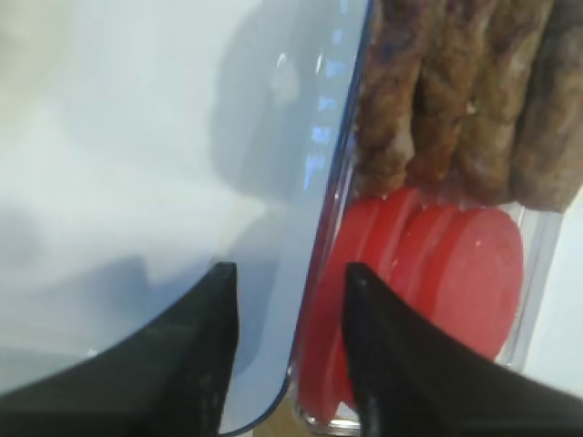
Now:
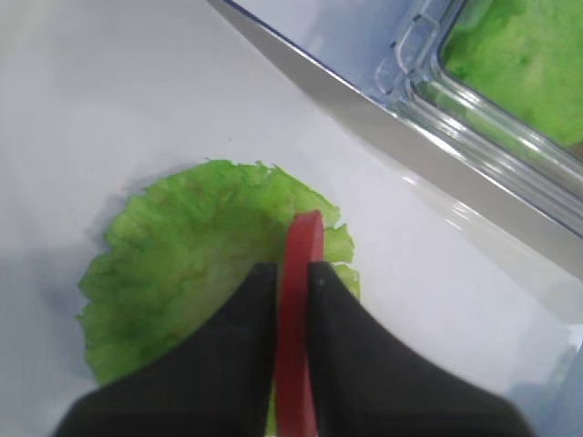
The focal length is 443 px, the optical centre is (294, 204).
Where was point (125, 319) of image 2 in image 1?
out of view
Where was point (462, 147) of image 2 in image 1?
out of view
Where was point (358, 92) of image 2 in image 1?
out of view
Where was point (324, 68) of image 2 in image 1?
out of view
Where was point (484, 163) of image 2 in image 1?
out of view
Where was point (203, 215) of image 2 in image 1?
out of view
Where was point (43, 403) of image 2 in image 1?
out of view
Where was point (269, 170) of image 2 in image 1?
out of view
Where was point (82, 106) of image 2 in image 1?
out of view
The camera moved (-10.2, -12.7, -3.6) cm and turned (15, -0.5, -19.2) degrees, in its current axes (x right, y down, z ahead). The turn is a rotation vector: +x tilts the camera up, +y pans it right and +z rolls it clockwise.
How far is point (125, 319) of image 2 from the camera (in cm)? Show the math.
Same point in image 1: out of view, so can't triangulate
Depth by eye ~ 18.2 cm
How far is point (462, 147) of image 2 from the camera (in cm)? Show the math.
Same point in image 1: out of view, so can't triangulate
Depth by eye ~ 20.9 cm
